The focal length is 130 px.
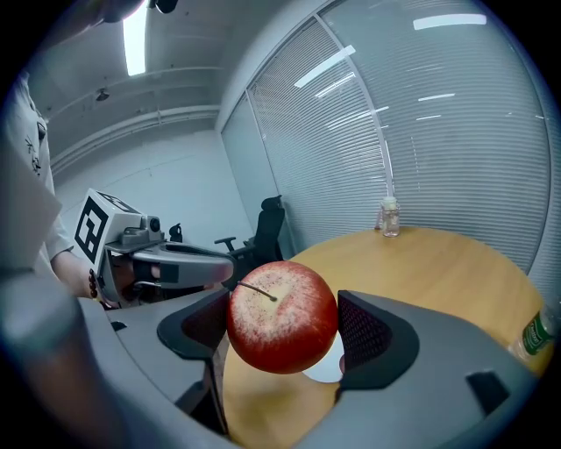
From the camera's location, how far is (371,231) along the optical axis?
0.618m

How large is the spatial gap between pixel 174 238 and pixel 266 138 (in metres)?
1.657

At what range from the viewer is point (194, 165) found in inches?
70.96

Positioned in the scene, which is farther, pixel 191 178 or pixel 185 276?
pixel 191 178

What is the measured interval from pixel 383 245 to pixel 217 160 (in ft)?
7.880

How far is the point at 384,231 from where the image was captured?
1.750 ft

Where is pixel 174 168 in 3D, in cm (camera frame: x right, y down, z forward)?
(-168.3, -88.2, 167.0)

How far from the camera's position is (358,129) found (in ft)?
2.047

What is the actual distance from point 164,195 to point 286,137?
1.970 m

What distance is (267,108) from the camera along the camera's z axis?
1026mm

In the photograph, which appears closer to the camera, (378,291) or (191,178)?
(378,291)

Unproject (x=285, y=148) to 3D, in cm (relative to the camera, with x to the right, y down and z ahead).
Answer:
(3.3, -67.8, 108.8)

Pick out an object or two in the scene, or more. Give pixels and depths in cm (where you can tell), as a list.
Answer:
- white plate (326, 367)
- apple (282, 317): 5.8 cm

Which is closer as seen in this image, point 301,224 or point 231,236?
point 301,224

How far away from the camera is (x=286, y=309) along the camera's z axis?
6.1 centimetres

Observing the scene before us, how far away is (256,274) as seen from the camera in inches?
3.25

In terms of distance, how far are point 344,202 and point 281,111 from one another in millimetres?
931

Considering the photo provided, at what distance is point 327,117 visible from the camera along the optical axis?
718mm
